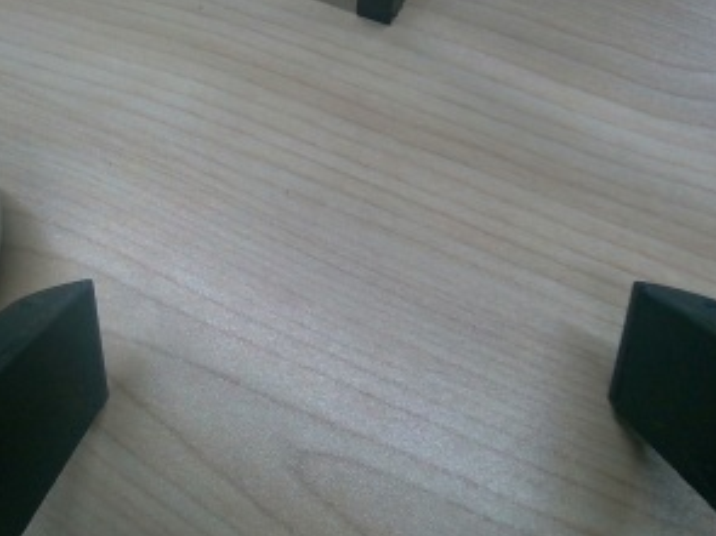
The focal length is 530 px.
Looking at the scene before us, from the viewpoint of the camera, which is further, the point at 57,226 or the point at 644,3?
the point at 644,3

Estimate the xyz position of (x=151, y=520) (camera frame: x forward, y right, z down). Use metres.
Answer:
(0.116, -0.047, 0.057)

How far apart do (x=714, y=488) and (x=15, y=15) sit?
24.4 centimetres

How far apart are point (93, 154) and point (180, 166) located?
0.03 m

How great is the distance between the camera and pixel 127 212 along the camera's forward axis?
151 mm

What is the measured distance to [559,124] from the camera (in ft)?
0.59

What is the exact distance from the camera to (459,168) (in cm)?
16.8

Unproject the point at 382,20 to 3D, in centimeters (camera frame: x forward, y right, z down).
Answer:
(19.5, 0.9, -9.2)

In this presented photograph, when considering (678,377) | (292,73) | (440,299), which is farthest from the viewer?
(292,73)

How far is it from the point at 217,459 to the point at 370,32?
6.08 inches

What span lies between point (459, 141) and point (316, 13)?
7.7 cm

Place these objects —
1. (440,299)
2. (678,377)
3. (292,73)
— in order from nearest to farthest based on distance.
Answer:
(678,377)
(440,299)
(292,73)

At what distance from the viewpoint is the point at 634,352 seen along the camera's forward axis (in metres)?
0.10

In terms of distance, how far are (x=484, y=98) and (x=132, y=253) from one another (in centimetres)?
12.5

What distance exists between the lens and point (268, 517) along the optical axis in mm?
119

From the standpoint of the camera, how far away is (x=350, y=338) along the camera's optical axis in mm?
140

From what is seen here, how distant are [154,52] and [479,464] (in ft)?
0.56

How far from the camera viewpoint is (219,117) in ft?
0.56

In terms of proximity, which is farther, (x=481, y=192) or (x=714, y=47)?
(x=714, y=47)

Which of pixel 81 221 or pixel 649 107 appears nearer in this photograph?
pixel 81 221

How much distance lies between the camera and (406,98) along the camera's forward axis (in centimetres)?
18.0

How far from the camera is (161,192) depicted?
0.510 ft

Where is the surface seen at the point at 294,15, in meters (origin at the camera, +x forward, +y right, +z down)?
(0.195, -0.024, -0.095)
